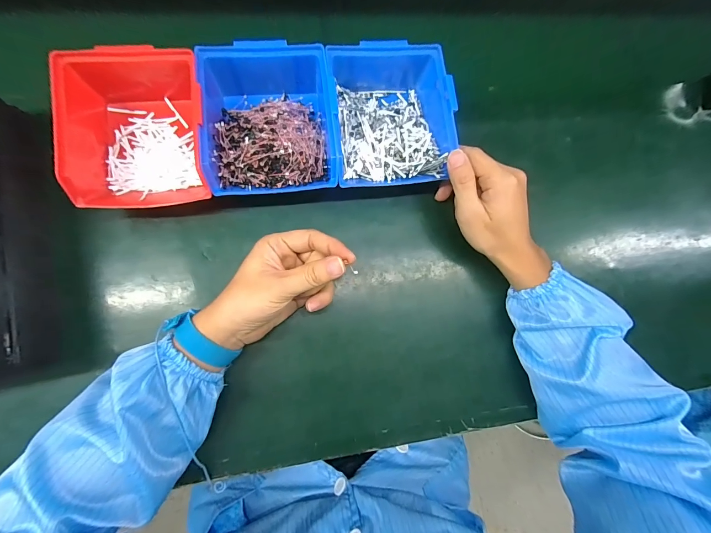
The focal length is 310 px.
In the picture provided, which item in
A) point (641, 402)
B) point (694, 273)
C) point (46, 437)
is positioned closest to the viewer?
point (46, 437)

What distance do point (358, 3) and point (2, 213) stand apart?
3.333 feet

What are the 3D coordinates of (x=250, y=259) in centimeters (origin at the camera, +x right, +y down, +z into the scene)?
(-9.2, -0.7, 27.6)

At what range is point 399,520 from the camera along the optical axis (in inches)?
12.24

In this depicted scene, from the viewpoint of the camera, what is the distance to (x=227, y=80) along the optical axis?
333mm

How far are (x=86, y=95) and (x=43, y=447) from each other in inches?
12.44

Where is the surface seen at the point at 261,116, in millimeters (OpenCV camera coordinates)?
(-95, -152, 319)

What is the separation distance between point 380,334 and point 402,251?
9.6cm

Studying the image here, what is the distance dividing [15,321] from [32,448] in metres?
0.103

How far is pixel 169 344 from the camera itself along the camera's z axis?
0.882ft

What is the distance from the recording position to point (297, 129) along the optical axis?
33.6 cm

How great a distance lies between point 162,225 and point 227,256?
0.073 metres

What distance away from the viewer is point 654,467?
0.258m

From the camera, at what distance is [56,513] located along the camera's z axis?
0.714 feet

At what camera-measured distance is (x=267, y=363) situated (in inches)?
12.58

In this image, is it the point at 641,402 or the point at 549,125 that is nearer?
the point at 641,402

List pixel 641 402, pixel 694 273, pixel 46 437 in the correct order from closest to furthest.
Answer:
pixel 46 437 < pixel 641 402 < pixel 694 273

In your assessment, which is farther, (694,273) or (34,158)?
(694,273)

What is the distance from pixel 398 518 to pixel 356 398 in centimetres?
12.0

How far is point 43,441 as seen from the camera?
0.238 meters

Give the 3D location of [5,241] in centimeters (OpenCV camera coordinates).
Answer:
(-29.2, -2.1, 26.2)

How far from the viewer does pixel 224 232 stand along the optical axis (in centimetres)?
33.6

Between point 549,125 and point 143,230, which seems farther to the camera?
point 549,125
